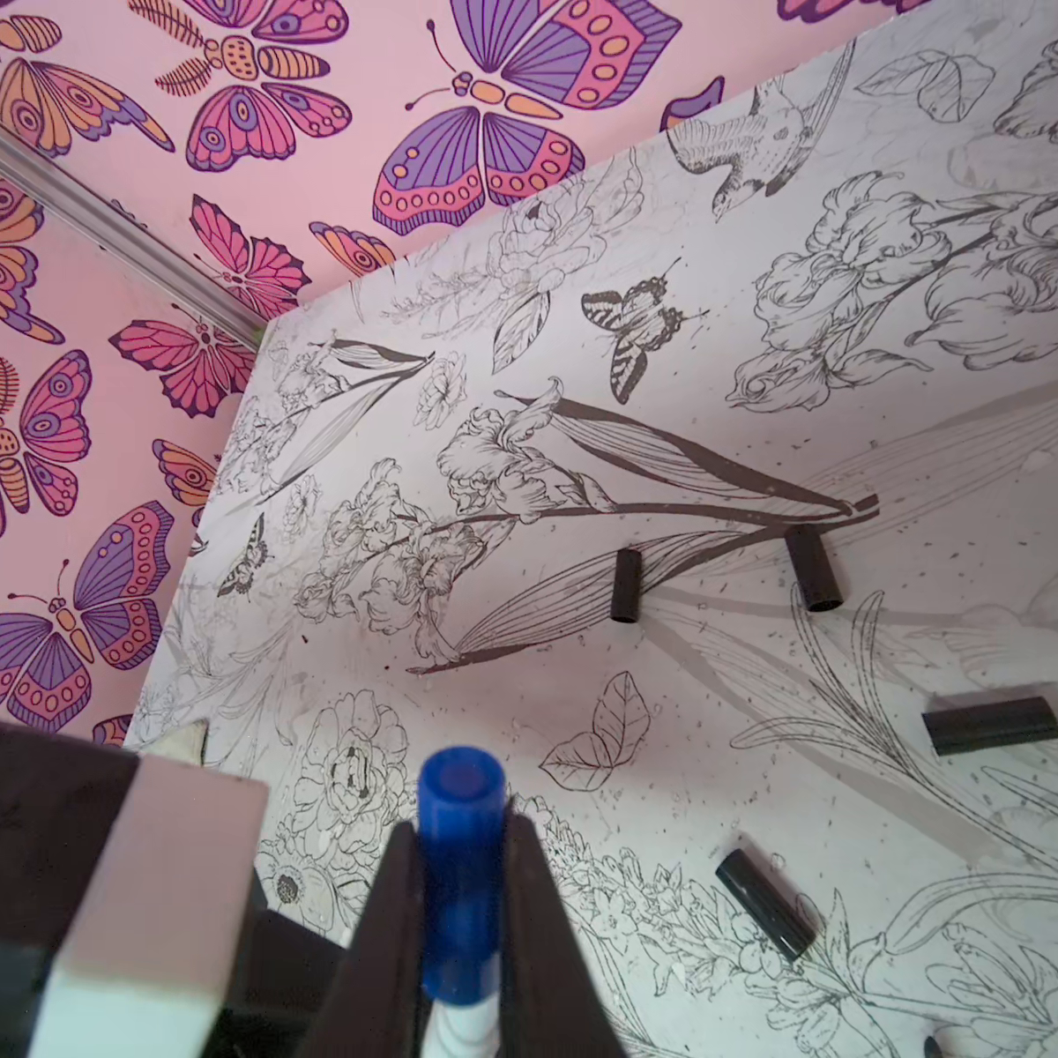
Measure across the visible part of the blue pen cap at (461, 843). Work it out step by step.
Physical span: about 3.6 cm
Edges: (461, 747), (461, 1004)
Apparent span = 1004 - 747 = 257 px
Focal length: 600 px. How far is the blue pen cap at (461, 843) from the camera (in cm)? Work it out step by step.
Depth = focal length * physical span / apparent span = 600 * 3.6 / 257 = 8.4 cm
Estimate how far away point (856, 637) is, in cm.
24.1
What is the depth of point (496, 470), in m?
0.408
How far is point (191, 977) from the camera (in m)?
0.075
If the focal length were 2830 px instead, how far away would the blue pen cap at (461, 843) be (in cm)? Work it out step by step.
Depth = focal length * physical span / apparent span = 2830 * 3.6 / 257 = 39.6 cm
